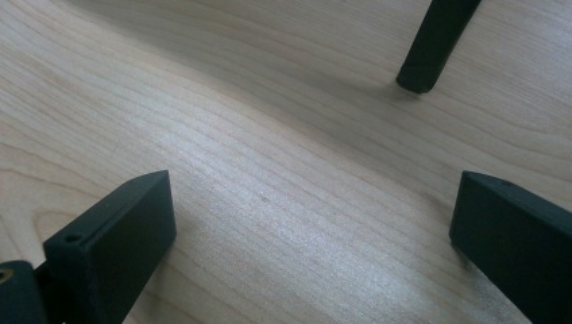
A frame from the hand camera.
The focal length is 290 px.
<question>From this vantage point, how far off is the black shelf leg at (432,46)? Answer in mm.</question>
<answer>~104 millimeters</answer>
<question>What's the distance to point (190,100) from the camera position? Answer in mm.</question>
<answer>~119 millimeters</answer>
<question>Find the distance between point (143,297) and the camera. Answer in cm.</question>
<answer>~8.5 centimeters</answer>
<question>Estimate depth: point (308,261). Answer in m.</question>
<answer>~0.090 meters</answer>
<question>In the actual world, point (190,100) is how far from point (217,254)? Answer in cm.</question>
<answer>~6.3 centimeters</answer>
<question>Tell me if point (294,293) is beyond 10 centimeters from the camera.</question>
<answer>no</answer>
